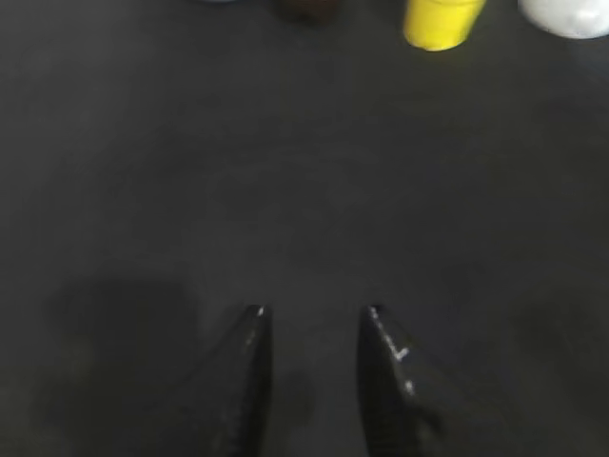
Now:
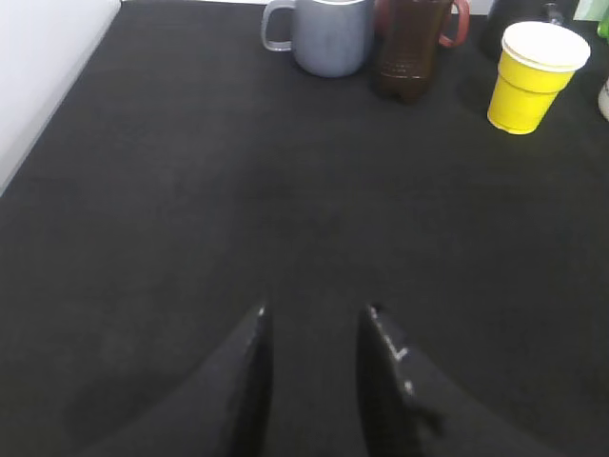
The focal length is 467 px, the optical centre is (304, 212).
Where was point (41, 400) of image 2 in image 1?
out of view
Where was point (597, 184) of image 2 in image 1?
[524, 103]
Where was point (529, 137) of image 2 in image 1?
[452, 54]
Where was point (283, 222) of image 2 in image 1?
[188, 202]
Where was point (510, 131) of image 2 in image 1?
[429, 49]
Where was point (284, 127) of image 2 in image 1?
[175, 74]
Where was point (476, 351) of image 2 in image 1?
[411, 321]
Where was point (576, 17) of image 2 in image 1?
out of view
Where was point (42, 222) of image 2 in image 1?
out of view
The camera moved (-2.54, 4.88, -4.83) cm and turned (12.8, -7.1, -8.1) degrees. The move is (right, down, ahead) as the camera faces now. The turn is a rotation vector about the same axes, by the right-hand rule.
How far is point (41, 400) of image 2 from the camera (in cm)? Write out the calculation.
Same point in image 1: out of view, so can't triangulate
Depth ≈ 27.7 cm
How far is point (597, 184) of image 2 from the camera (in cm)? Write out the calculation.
Same point in image 1: (524, 103)
Lens distortion: small
With the camera's turn undone = (524, 103) rotated by (-12.8, 7.1, 8.1) degrees = (601, 243)
Shift in y = 243 − 184 = 59 px
Pixels from centre = 243 − 212 = 31 px
Depth = (focal length × move down − pixels from centre × move ahead) / shift = (467 × 4.88 − 31 × (-4.83)) / 59 = (2278.96 − (-149.73)) / 59 = 2428.69 / 59 = 41.2 cm
